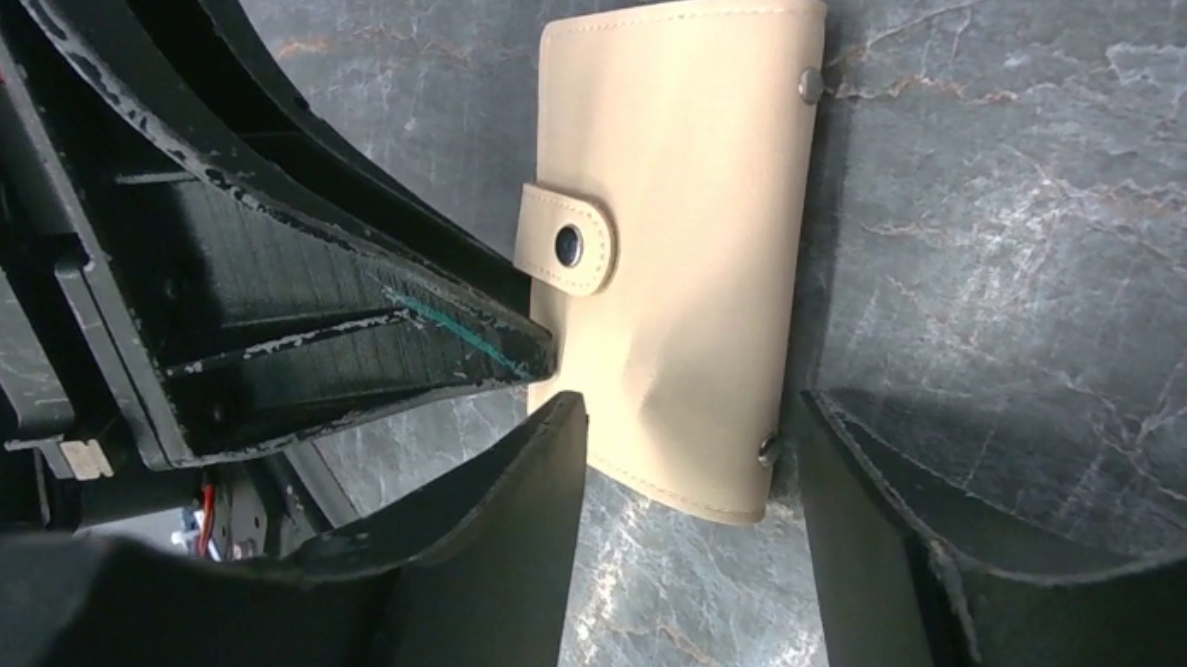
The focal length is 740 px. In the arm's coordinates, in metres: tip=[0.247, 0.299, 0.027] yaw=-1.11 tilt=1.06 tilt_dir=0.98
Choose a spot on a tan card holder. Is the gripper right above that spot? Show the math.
Tan card holder: pixel (683, 79)
Where the gripper would land: (700, 404)
Offset right in the image ≈ 0.001 m
Offset up in the image ≈ 0.065 m
Image right, in the arm's axes = (cos(yaw), sin(yaw)) = (cos(-1.11), sin(-1.11)) = (0.445, -0.896)
Image up, in the arm's axes = (-sin(yaw), cos(yaw)) = (0.896, 0.445)
Move = offset right × image right + offset up × image up = 0.001 × (0.445, -0.896) + 0.065 × (0.896, 0.445) = (0.059, 0.028) m
Target = tip + move = (0.247, 0.299) + (0.059, 0.028) = (0.306, 0.327) m
Length of the move = √(0.059² + 0.028²) = 0.065 m
Lined up (within 0.02 m)? 0.065 ≥ 0.02, so no
